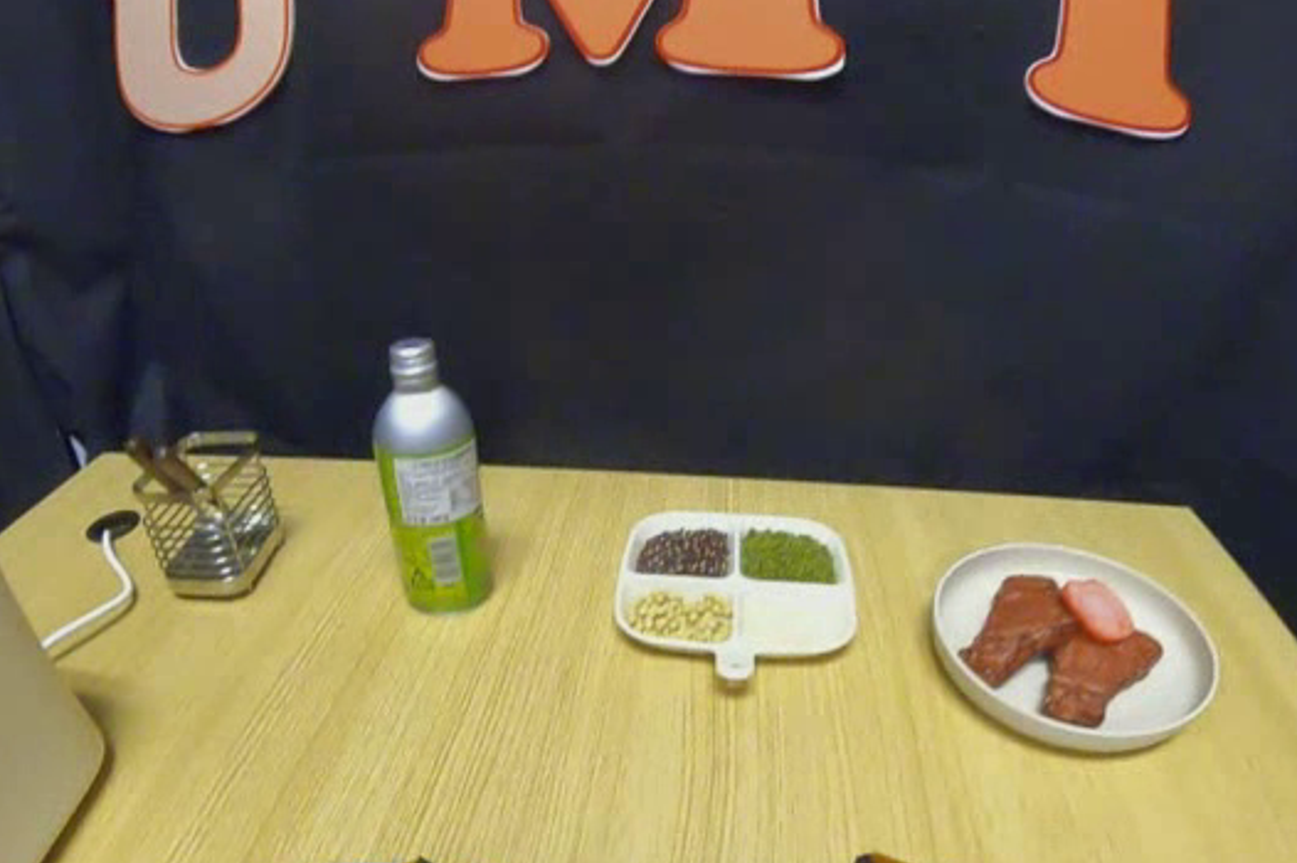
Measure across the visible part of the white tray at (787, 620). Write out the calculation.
Actual size ≈ 16.3 cm
Edge pixels: (615, 593), (854, 604)
Apparent size = √((854 − 615)² + (604 − 593)²) = 239 px
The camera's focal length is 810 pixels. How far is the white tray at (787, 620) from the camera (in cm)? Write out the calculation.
Depth = focal length × actual size / apparent size = 810 × 16.3 / 239 = 55.2 cm
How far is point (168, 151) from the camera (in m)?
0.694
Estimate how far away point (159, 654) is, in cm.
49.2
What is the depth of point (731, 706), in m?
0.470
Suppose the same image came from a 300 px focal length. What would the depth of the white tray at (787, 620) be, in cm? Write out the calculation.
Depth = focal length × actual size / apparent size = 300 × 16.3 / 239 = 20.5 cm
